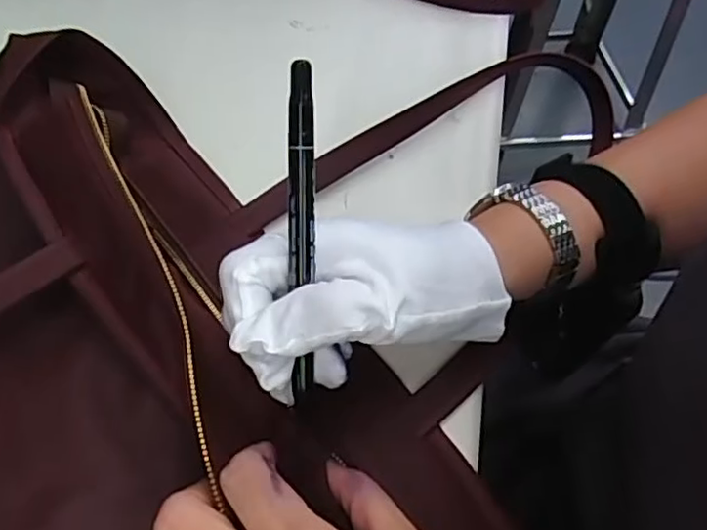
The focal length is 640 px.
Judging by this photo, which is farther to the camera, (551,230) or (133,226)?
(551,230)

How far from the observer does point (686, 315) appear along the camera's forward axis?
21.3 centimetres

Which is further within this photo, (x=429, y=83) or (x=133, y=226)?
(x=429, y=83)

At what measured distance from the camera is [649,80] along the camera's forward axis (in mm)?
1224

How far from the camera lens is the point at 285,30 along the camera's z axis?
0.455 metres

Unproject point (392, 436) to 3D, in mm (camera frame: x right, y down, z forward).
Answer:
(16, 72, 277)

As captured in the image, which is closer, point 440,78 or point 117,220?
point 117,220

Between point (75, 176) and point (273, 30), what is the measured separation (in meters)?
0.225

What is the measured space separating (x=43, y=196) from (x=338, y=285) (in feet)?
0.486

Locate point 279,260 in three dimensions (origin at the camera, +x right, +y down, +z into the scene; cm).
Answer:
(-2.8, -0.2, 24.5)

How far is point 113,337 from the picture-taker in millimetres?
273

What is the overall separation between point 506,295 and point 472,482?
0.079 meters

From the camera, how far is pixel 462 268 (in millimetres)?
268

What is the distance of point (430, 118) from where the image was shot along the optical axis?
387 millimetres

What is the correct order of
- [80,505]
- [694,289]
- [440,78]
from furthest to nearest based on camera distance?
1. [440,78]
2. [80,505]
3. [694,289]

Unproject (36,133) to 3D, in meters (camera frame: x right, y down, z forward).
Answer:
(-0.152, -0.063, 0.295)

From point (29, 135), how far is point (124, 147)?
0.206 feet

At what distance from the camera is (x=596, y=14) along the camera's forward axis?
1444 mm

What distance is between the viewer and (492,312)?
28.0 cm

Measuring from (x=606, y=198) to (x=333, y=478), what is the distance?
0.181 m

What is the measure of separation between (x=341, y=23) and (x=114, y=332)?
29.2 cm

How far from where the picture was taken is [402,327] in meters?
0.251

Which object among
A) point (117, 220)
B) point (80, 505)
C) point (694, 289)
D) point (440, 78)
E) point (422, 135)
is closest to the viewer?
point (694, 289)
